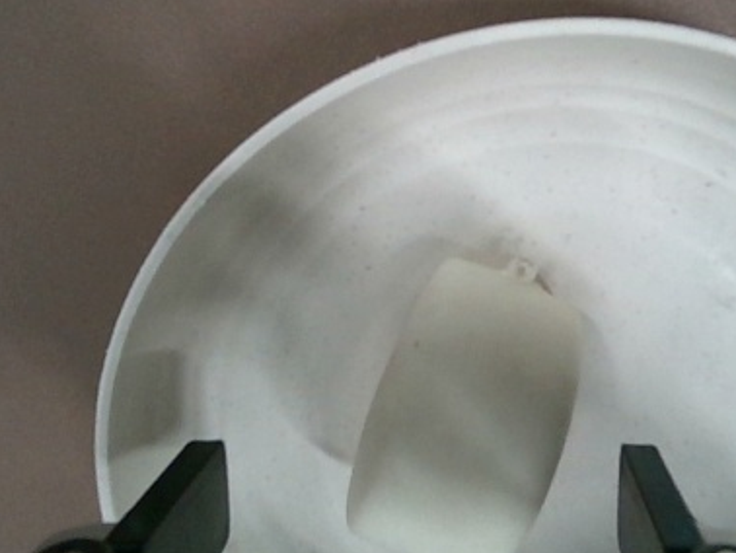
From the viewpoint of this photo, the spot at pixel (18, 526) is 208 mm away.
Comparing the spot at pixel (569, 269) with the spot at pixel (647, 550), the nearer to the camera is the spot at pixel (647, 550).
In the comparison between the spot at pixel (625, 388) and the spot at pixel (160, 250), the closer to the camera is the spot at pixel (160, 250).
